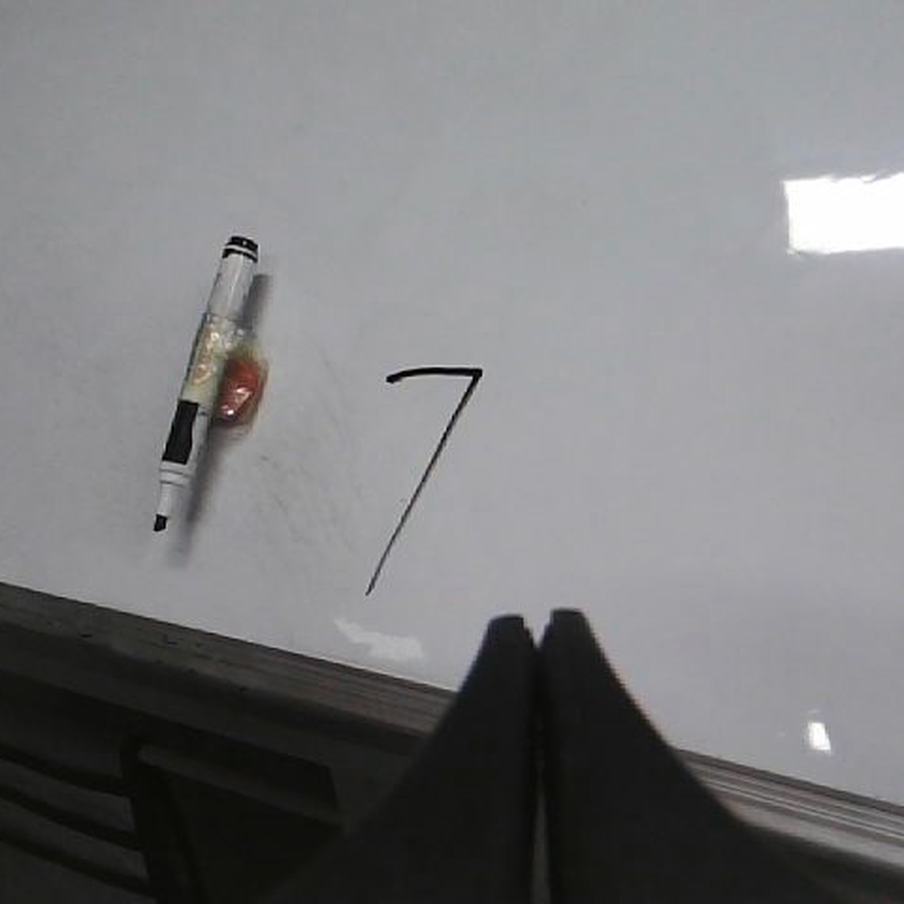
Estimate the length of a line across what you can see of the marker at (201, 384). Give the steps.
Actual span ≈ 13.6 cm
Endpoints: (156, 530), (248, 239)
Apparent span = √((248 - 156)² + (530 - 239)²) = 305 px
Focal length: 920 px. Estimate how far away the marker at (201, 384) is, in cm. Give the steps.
Depth = focal length · actual span / apparent span = 920 · 13.6 / 305 = 41.0 cm
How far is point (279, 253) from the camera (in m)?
0.45
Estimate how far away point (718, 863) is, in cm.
6.4
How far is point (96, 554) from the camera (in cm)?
43.8
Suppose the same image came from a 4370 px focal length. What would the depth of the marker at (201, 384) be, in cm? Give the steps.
Depth = focal length · actual span / apparent span = 4370 · 13.6 / 305 = 194.9 cm
